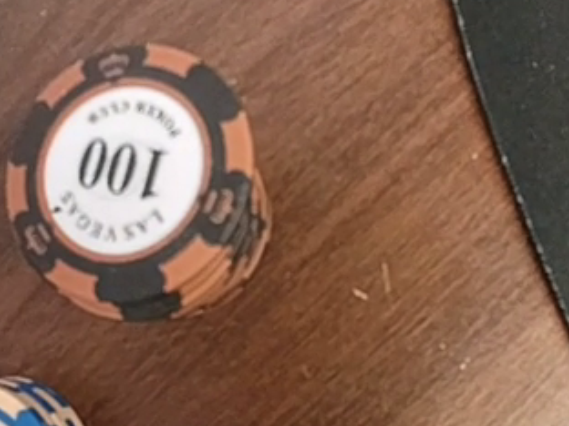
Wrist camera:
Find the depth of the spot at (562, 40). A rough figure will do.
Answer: 12 centimeters
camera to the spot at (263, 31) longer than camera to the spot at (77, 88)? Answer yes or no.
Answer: yes
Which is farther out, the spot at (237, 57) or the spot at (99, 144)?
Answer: the spot at (237, 57)
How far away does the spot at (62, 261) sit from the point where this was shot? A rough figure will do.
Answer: 9 centimeters
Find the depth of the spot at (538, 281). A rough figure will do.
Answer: 12 centimeters
